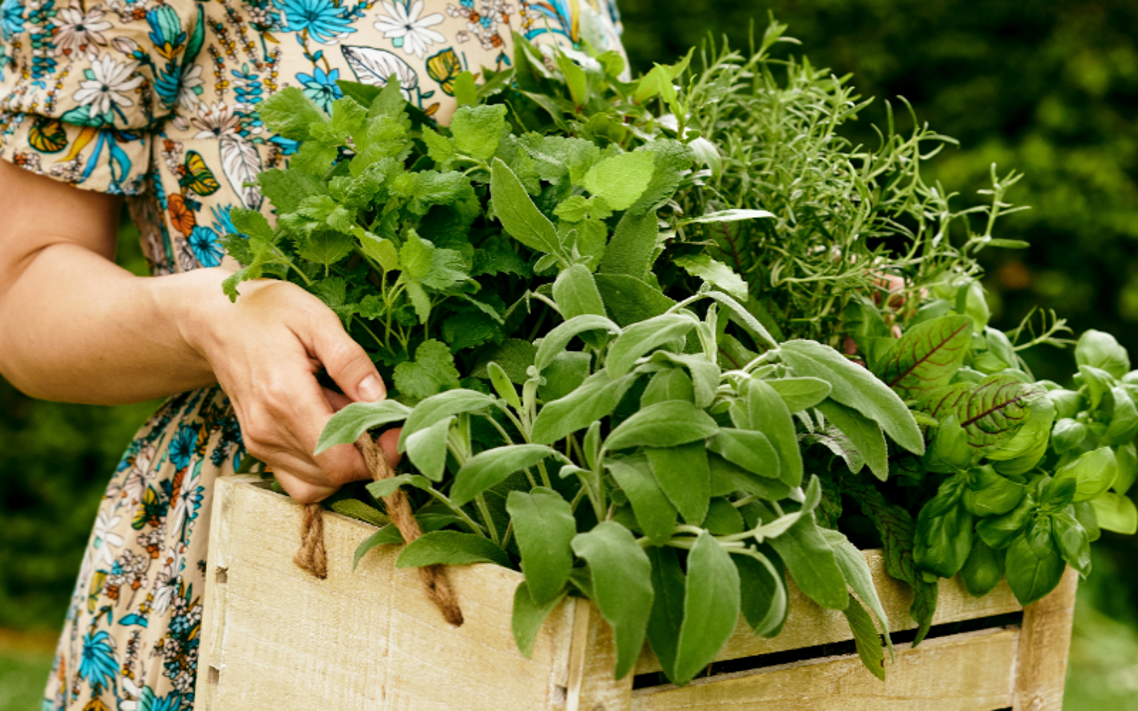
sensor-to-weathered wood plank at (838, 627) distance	820 mm.
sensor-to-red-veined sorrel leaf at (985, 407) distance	852 mm.
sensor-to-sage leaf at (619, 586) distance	684 mm.
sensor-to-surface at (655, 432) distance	717 mm.
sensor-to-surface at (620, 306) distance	826 mm.
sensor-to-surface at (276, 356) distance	831 mm.
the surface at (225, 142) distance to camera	1018 mm.
